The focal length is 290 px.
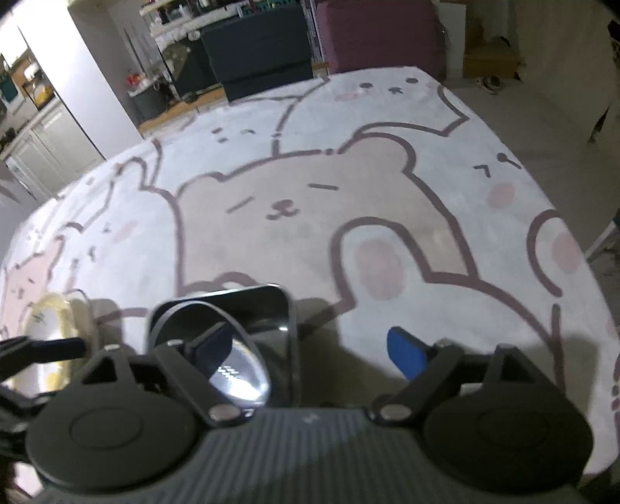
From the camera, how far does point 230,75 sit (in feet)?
3.109

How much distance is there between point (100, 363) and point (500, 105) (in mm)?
2439

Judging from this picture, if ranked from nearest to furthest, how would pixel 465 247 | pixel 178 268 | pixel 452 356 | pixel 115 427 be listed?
pixel 115 427
pixel 452 356
pixel 465 247
pixel 178 268

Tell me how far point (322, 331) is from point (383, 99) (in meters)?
0.388

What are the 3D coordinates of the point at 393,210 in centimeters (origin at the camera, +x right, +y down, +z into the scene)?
(8.8, -5.6, 29.4)

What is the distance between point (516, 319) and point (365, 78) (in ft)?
1.587

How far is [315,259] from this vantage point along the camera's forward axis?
28.2 centimetres

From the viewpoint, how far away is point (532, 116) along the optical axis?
1470 millimetres

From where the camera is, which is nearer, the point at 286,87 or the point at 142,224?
the point at 142,224

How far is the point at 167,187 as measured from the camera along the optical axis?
1.328 feet

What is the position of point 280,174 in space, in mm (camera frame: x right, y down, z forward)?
(-38, -114, 358)

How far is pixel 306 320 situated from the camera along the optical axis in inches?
9.93

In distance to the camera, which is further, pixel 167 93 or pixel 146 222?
pixel 167 93

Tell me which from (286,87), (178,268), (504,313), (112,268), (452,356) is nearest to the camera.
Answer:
(452,356)

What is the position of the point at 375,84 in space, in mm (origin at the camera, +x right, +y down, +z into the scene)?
(120, -326, 444)

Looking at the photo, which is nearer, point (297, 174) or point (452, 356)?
point (452, 356)

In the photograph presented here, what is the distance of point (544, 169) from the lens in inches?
48.07

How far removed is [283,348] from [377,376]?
0.274 ft

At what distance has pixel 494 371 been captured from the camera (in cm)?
6.8

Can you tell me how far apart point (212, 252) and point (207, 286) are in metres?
0.043

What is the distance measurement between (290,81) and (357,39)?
0.785 meters

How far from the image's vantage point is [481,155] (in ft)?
1.017

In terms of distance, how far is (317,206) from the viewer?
31.7 centimetres
